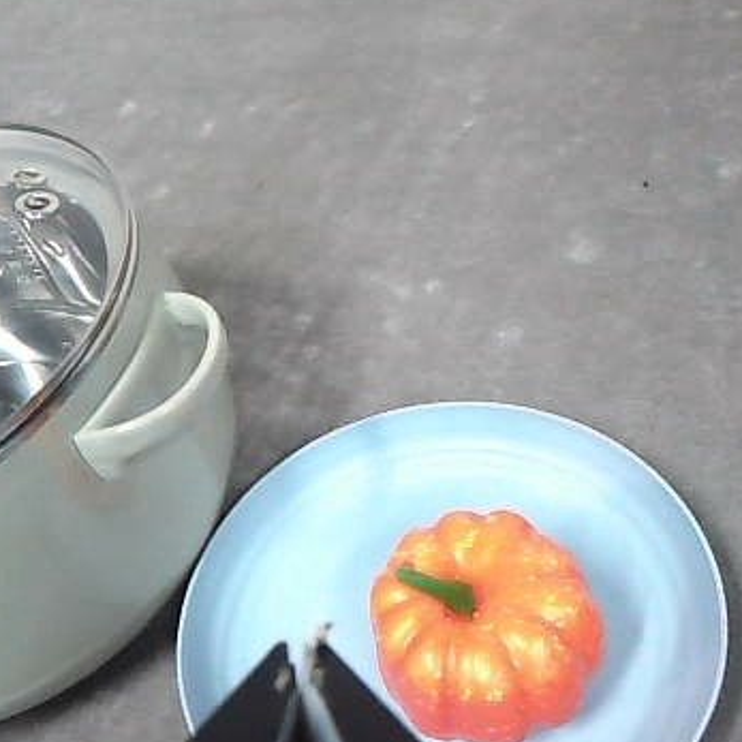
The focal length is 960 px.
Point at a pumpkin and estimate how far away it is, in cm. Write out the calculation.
Location: (490, 623)
Edges: (436, 519), (531, 734)
Size in the image = √((531 − 436)² + (734 − 519)²) = 235 px
Actual size ≈ 7.9 cm
Distance from the camera = focal length × actual size / size in the image = 960 × 7.9 / 235 = 32.3 cm
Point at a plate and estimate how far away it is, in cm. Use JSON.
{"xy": [648, 591], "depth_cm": 35.9}
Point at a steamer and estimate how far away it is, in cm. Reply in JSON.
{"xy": [7, 548], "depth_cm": 32.2}
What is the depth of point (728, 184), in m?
0.48
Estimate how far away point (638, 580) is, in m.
0.36
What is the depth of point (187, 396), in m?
0.32
